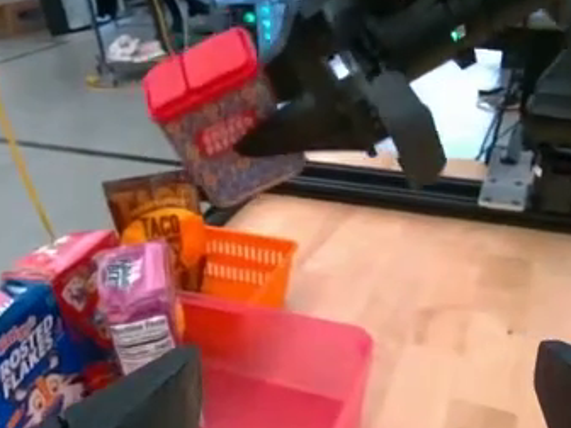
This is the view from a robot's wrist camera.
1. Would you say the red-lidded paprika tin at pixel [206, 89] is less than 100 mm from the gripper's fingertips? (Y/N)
N.
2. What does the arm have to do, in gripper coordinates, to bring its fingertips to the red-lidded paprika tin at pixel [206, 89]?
Left 66 mm / up 44 mm / forward 195 mm.
